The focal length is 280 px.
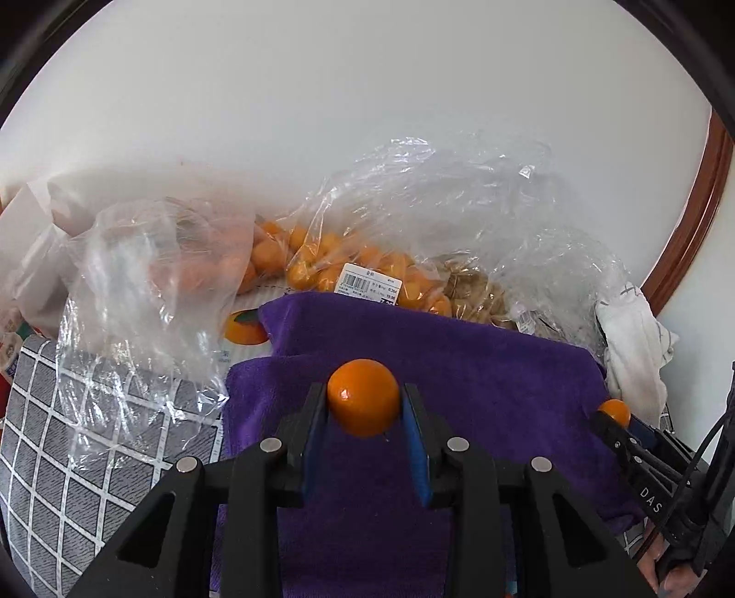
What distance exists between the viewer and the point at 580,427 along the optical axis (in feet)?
0.714

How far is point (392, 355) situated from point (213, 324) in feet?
0.460

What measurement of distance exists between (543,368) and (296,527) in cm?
26.9

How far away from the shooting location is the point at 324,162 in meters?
0.269

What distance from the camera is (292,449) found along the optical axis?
0.231 feet

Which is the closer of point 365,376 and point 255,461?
point 255,461

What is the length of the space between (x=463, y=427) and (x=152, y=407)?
0.769ft

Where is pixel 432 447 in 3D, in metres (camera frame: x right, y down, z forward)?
(0.019, 0.035, 0.071)

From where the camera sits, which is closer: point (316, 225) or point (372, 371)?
point (372, 371)

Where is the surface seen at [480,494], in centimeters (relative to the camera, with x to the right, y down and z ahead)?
(2.7, 4.0, 5.2)

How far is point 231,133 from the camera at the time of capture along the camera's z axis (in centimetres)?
23.6

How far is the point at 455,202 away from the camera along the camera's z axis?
269 mm

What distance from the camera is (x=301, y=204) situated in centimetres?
29.3

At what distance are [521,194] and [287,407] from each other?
12.83 inches

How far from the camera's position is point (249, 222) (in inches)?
9.54

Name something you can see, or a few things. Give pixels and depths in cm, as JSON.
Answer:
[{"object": "purple towel", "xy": [460, 367], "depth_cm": 24.0}, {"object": "white price sticker", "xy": [371, 285], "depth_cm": 25.8}, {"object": "orange", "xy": [268, 257], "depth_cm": 26.6}]

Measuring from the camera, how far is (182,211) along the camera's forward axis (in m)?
0.205

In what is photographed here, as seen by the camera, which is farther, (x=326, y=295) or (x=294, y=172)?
(x=294, y=172)
